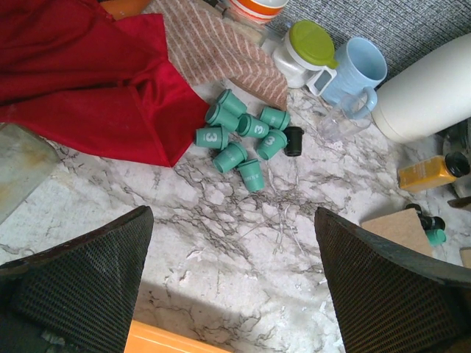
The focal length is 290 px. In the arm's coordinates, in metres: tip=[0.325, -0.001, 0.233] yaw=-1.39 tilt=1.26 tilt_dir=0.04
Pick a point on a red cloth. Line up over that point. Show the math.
Red cloth: at (88, 73)
Spot straight below the gripper: (156, 252)
Gap right in the image ≈ -0.106 m
Gap up in the image ≈ 0.209 m
Image right, in the arm's axes = (cos(yaw), sin(yaw)) = (cos(-1.39), sin(-1.39)) = (0.180, -0.984)
Image up, in the arm's axes = (-sin(yaw), cos(yaw)) = (0.984, 0.180)
Move = gap right × image right + gap up × image up = -0.106 × (0.180, -0.984) + 0.209 × (0.984, 0.180) = (0.187, 0.142) m
Target = tip + move = (0.325, -0.001) + (0.187, 0.142) = (0.512, 0.141) m
Length of the move = √(0.187² + 0.142²) = 0.235 m
Lined up before the move (within 0.02 m)? 0.235 ≥ 0.02, so no
